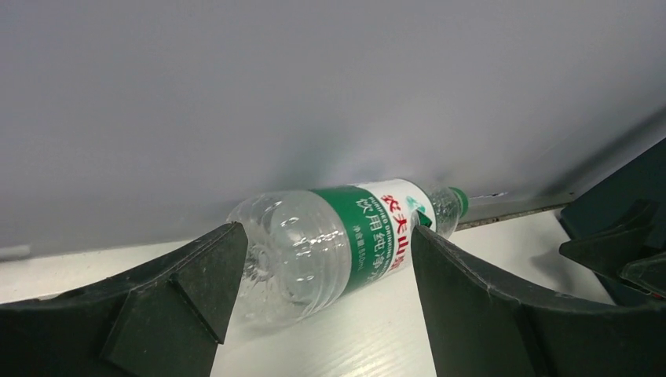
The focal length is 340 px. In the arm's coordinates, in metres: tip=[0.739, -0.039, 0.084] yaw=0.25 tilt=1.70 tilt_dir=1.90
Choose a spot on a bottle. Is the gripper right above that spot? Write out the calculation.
Bottle: pixel (329, 235)
Going straight down, the gripper lands at: (305, 254)
Gap right in the image ≈ 0.009 m
Gap up in the image ≈ 0.012 m
Image right, in the arm's axes = (cos(yaw), sin(yaw)) = (cos(0.25), sin(0.25)) = (0.969, 0.247)
Image up, in the arm's axes = (-sin(yaw), cos(yaw)) = (-0.247, 0.969)
Move = gap right × image right + gap up × image up = 0.009 × (0.969, 0.247) + 0.012 × (-0.247, 0.969) = (0.006, 0.014) m
New position = tip + move = (0.739, -0.039) + (0.006, 0.014) = (0.745, -0.025) m
Distance to move = √(0.006² + 0.014²) = 0.015 m
Lined up (within 0.02 m)? 0.015 < 0.02, so yes
